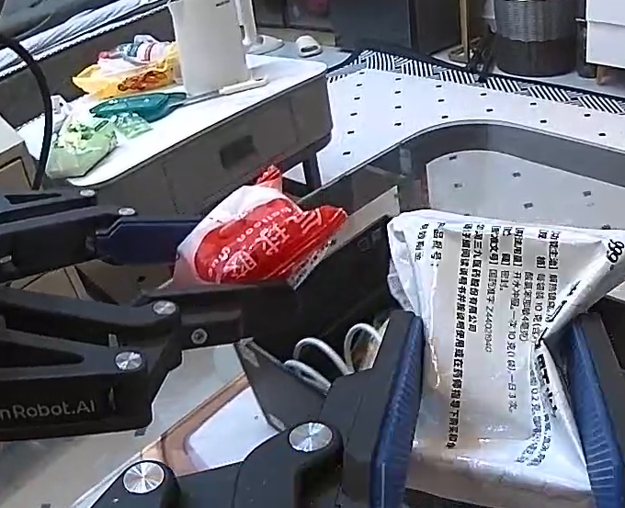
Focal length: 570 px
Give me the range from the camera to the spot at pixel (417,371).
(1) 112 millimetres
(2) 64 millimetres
1
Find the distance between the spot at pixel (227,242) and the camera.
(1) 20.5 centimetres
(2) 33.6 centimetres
1
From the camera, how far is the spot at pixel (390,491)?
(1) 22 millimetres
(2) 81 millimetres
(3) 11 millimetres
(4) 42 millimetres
2
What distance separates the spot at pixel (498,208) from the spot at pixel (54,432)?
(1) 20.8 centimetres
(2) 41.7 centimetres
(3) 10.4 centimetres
2
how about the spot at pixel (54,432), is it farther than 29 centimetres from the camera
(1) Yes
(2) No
2
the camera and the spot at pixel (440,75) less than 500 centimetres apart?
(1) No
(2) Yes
2
